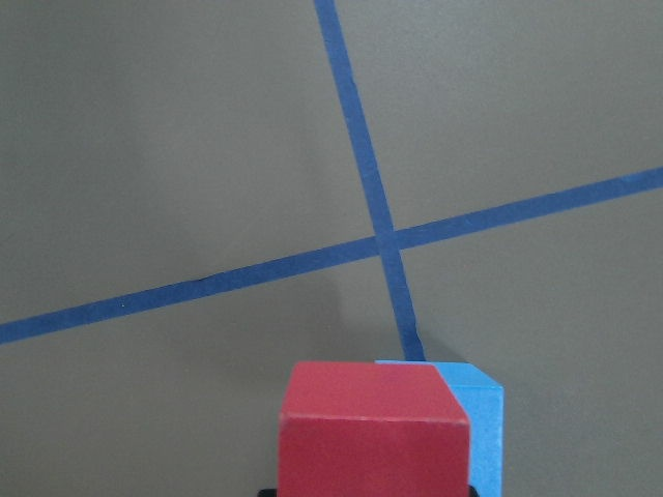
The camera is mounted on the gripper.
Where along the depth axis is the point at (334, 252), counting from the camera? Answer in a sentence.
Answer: The point at (334, 252) sits 24.4 cm from the camera.
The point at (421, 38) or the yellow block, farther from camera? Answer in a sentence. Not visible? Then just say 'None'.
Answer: None
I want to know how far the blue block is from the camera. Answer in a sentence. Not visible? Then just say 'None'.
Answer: Judging by eye, the blue block is 18.9 cm from the camera.
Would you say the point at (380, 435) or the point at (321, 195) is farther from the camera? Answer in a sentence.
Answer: From the camera's viewpoint, the farther of the point at (380, 435) and the point at (321, 195) is the point at (321, 195).
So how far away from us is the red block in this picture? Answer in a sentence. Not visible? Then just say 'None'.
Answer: The distance between the lens and the red block is 12.7 cm.
